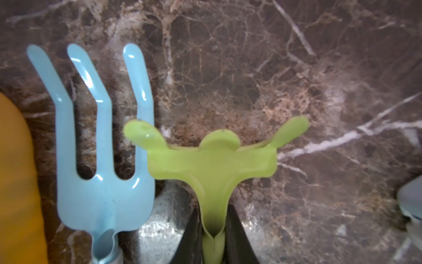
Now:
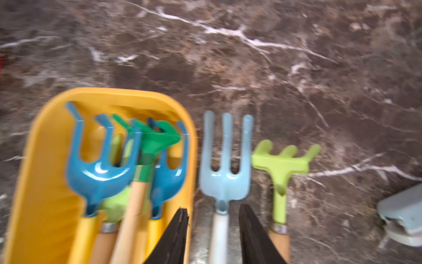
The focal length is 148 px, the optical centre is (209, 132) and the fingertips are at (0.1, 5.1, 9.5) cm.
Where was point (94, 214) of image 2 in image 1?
out of view
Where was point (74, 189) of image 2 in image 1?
out of view
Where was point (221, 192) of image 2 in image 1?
[101, 218]
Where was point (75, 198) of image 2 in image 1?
out of view
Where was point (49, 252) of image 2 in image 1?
out of view
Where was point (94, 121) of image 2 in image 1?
out of view
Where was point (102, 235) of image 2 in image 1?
out of view
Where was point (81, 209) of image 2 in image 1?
out of view
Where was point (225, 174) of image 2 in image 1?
[107, 182]
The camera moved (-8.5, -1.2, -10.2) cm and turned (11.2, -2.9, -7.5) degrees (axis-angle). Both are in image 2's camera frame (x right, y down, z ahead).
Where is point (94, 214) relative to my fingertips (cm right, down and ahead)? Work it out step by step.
Match in image 1: out of view, so can't triangulate
Estimated depth ≈ 16.6 cm
Right of the camera ≈ -12.9 cm
Down from the camera ≈ 8.6 cm
Offset = (right, down, depth) − fingertips = (-12.9, 8.6, 16.6) − (0.1, 5.1, 9.5) = (-13.0, 3.5, 7.1) cm
Between the fingers? no
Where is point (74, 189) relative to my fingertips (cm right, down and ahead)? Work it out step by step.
Match in image 1: out of view, so can't triangulate
Estimated depth ≈ 16.8 cm
Right of the camera ≈ -15.3 cm
Down from the camera ≈ 6.1 cm
Offset = (right, down, depth) − fingertips = (-15.3, 6.1, 16.8) − (0.1, 5.1, 9.5) = (-15.4, 1.0, 7.3) cm
Between the fingers? no
